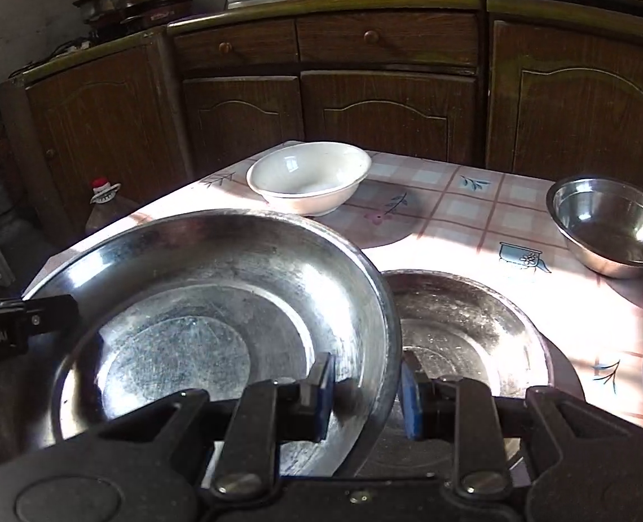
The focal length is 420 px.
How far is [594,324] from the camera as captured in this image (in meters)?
0.321

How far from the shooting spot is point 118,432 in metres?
0.071

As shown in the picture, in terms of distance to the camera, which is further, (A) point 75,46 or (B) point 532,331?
(A) point 75,46

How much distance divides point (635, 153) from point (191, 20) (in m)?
1.010

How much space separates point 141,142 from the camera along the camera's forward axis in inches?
41.88

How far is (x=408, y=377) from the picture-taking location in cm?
11.2

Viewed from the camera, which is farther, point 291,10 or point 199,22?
point 199,22

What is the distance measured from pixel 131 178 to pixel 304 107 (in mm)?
564

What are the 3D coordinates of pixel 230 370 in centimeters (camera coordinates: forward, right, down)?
(18.2, -4.1, 4.9)

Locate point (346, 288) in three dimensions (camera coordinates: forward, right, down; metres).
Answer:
(0.181, 0.010, 0.012)

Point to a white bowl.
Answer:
(310, 177)

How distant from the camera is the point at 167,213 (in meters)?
0.545

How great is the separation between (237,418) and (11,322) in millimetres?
162

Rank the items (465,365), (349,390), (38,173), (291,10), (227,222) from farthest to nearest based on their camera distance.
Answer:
(38,173)
(291,10)
(465,365)
(227,222)
(349,390)

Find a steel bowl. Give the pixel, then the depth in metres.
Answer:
[616, 226], 0.403 metres

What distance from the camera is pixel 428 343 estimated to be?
33.8 centimetres

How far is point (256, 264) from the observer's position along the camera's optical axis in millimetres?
215

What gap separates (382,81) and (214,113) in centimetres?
46.6

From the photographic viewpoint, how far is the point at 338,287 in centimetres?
18.5
